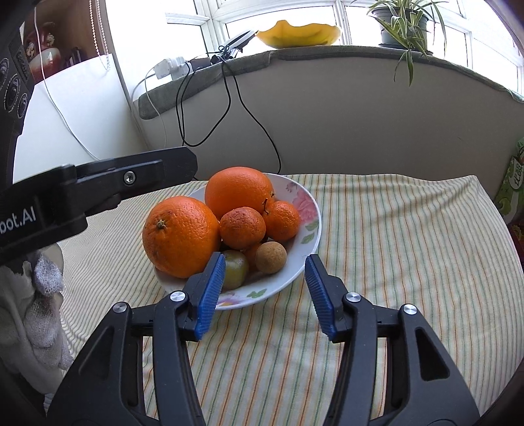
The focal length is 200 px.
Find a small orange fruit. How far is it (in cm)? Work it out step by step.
Location: (242, 226)
Opposite edges: (221, 238), (262, 218)
Span in the image = sqrt((262 - 221)^2 + (238 - 218)^2) = 46 px
Physical span ≈ 3.7 cm
Depth = focal length * physical span / span in the image = 200 * 3.7 / 46 = 16.1 cm
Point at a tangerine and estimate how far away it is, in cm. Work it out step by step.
Location: (232, 188)
Opposite edges: (204, 196), (272, 186)
Span in the image = sqrt((272 - 204)^2 + (196 - 186)^2) = 69 px
Physical span ≈ 6.9 cm
Depth = focal length * physical span / span in the image = 200 * 6.9 / 69 = 20.0 cm
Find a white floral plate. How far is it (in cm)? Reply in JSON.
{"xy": [259, 287], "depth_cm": 14.7}
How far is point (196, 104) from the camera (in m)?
0.426
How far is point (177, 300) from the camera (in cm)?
7.4
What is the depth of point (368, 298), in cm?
13.8
